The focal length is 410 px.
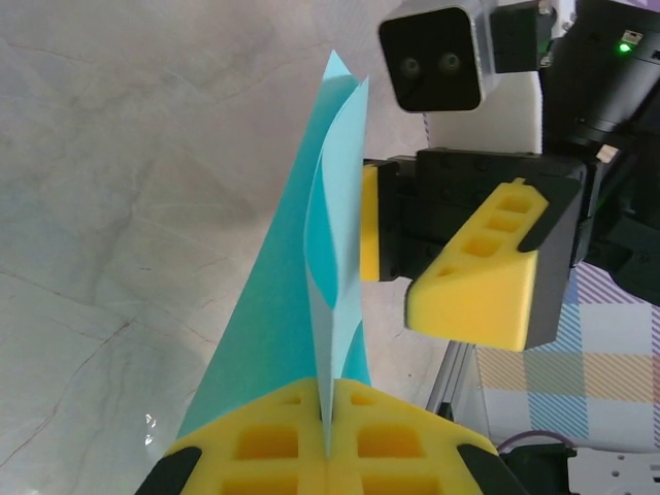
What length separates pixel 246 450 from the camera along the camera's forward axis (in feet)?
0.22

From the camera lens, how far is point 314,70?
0.980ft

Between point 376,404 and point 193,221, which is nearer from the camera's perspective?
point 376,404

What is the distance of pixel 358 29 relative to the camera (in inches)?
14.82

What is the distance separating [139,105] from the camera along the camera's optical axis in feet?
0.56

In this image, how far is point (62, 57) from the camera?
0.14 m

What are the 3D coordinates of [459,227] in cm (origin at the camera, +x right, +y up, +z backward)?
(6.3, 1.0, -18.8)

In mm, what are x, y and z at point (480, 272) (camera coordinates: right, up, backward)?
(45, -7, -116)

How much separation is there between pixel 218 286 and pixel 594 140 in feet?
0.67

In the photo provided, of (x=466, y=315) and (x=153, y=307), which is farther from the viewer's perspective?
(x=153, y=307)

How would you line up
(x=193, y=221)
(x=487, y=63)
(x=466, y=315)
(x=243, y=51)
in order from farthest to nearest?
(x=243, y=51) → (x=193, y=221) → (x=487, y=63) → (x=466, y=315)

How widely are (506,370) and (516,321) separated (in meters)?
0.68

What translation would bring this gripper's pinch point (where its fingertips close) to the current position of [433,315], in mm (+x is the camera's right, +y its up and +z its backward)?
(32, 15, -28)

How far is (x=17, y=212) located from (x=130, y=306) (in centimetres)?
5.1

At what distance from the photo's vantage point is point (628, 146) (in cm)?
20.4

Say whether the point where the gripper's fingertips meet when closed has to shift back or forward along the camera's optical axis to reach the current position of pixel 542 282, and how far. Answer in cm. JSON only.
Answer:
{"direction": "forward", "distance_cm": 2.9}

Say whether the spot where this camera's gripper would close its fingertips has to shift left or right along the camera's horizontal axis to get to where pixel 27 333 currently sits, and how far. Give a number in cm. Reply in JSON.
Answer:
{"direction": "left", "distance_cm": 9.6}

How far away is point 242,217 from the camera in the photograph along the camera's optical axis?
8.67 inches

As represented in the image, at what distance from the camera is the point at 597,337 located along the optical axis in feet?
2.05

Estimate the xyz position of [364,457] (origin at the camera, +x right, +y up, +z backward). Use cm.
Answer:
(0.6, -3.2, -6.2)

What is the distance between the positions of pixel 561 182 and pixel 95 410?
0.18 m

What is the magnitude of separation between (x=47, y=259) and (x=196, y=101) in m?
0.10

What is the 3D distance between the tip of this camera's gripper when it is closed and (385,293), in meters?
0.30

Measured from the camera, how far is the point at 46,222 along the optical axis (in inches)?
5.32

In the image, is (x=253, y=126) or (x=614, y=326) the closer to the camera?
(x=253, y=126)

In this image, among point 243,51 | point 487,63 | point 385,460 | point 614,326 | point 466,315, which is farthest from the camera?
point 614,326
